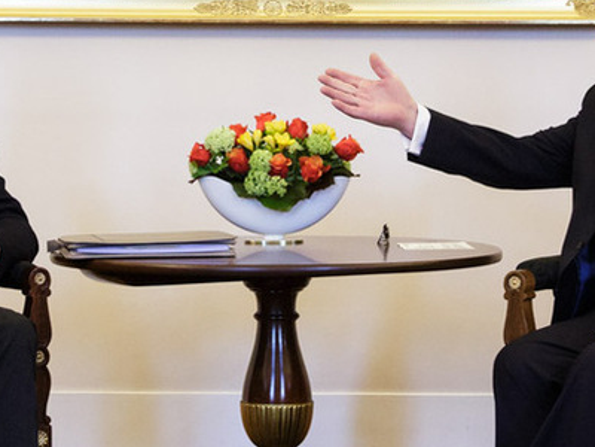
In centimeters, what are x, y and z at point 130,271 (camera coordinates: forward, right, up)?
(313, -37, -11)

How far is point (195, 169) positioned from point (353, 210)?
128cm

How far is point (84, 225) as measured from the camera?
4534 mm

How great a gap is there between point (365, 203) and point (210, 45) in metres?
0.71

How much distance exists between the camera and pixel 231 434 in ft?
15.0

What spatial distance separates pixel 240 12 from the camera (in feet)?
14.6

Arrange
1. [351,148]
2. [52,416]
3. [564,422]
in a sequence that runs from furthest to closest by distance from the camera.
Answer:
[52,416], [351,148], [564,422]

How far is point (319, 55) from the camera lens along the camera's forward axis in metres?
4.52

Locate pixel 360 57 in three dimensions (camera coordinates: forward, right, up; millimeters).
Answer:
(4522, 202, 531)

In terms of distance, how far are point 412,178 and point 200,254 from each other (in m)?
1.43

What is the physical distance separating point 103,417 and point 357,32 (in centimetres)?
148

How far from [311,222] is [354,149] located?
0.21 meters

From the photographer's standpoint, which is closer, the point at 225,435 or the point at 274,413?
the point at 274,413

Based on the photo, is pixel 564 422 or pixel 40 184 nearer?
pixel 564 422

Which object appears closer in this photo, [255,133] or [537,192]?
[255,133]

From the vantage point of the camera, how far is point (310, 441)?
15.1ft

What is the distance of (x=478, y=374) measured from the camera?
4.61 meters

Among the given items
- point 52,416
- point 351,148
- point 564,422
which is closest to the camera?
point 564,422

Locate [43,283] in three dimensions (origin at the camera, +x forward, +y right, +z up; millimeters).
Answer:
(3226, -580, -138)

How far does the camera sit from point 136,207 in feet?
14.9

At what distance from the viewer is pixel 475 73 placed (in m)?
4.54

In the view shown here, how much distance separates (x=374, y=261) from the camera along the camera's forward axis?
3.14m

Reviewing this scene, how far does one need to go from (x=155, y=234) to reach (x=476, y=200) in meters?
1.42
